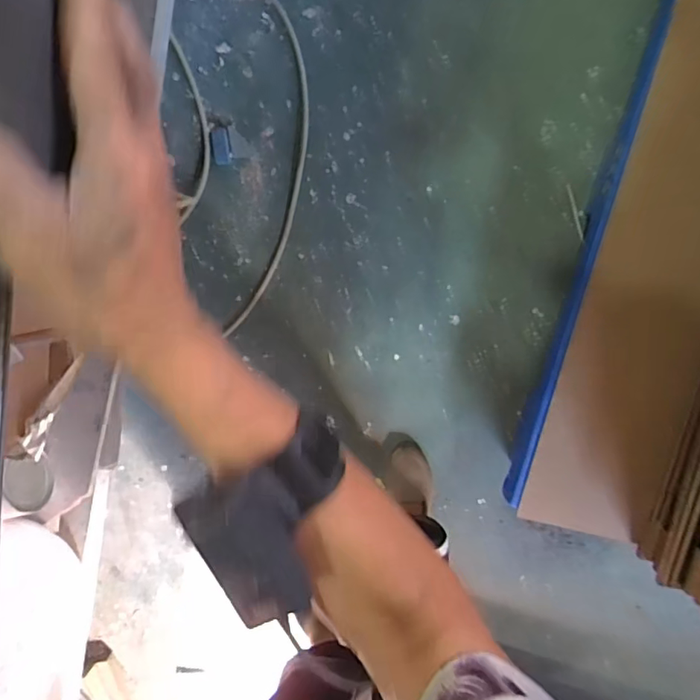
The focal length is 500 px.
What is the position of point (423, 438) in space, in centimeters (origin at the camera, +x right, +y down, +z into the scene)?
(14.8, 18.0, 101.4)

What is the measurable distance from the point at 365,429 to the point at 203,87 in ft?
2.304

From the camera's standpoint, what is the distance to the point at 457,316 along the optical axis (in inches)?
36.98

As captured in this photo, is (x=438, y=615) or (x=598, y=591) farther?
(x=598, y=591)

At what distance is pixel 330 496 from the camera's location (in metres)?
0.236

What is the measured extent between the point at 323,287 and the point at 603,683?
1.093 meters

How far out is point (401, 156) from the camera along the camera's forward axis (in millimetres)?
900

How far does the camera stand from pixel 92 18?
6.68 inches

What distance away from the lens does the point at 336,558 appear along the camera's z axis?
0.239m

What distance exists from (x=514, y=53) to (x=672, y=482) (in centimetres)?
73.0

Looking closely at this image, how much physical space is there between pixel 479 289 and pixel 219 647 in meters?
0.955

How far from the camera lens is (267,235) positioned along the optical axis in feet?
3.071

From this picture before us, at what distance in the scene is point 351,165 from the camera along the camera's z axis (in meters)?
0.910

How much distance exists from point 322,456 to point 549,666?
117.5 centimetres

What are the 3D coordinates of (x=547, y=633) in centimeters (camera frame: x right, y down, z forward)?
(43.3, 62.0, 109.6)

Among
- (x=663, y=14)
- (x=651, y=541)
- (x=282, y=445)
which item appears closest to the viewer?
(x=282, y=445)

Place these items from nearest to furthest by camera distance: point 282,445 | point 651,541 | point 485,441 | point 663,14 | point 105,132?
1. point 105,132
2. point 282,445
3. point 663,14
4. point 651,541
5. point 485,441

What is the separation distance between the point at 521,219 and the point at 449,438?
44.6 cm

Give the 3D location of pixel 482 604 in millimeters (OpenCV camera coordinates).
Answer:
(280, 536, 1056)

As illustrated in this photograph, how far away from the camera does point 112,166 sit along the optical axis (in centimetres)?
17.4

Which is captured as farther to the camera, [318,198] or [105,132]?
[318,198]

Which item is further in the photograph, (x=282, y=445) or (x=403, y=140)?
(x=403, y=140)

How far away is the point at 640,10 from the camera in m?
0.848
